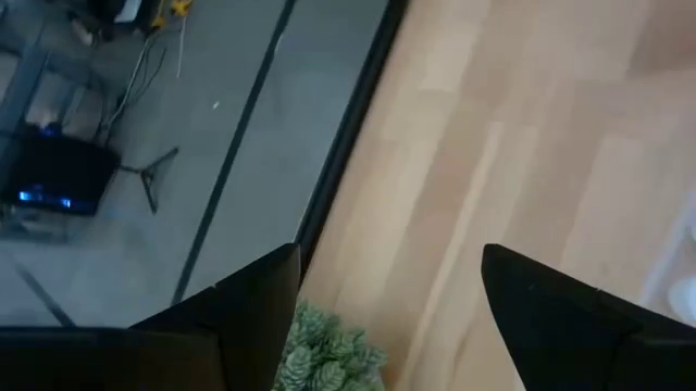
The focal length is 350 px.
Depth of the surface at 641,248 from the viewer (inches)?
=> I'd say 10.8 in.
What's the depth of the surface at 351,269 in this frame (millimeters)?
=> The camera is 394 mm from the surface at 351,269.
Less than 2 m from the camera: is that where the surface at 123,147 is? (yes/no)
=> no
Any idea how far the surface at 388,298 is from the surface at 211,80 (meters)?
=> Looks like 2.165 m.
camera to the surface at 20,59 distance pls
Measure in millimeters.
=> Close to 2275 mm.
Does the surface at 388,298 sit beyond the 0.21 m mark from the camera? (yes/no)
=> yes
